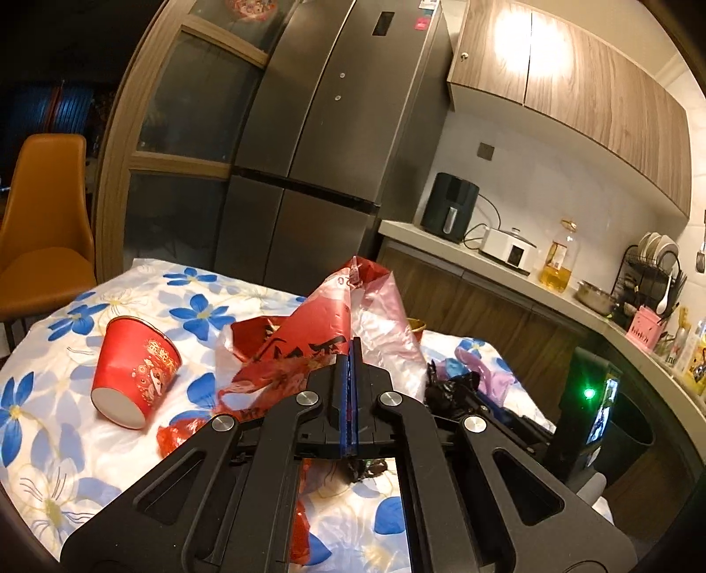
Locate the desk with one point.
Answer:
(66, 463)

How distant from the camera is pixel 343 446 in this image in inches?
2.61

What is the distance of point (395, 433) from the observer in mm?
70

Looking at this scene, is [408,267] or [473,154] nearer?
[408,267]

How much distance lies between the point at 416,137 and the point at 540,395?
1152 mm

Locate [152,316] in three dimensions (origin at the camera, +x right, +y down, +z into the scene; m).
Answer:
(-0.257, 0.046, 0.278)

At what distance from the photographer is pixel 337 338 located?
0.395 feet

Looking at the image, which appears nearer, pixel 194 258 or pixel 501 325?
pixel 501 325

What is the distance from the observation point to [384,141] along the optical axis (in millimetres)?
777

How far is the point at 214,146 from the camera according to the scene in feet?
3.333

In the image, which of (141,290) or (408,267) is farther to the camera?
(408,267)

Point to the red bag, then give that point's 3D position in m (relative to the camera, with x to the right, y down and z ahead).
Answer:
[309, 348], at (-0.019, 0.032, 0.123)

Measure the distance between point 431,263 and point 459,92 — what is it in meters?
0.882

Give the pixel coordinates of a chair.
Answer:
[44,221]

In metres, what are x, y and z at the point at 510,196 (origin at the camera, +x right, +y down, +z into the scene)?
(0.858, -0.454, 1.206)

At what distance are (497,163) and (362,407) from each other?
5.040 feet

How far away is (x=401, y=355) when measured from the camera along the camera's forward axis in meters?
0.153

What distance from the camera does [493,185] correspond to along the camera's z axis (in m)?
1.237

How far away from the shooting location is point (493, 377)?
0.957 feet

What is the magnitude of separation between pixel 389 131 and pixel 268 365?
83.9cm
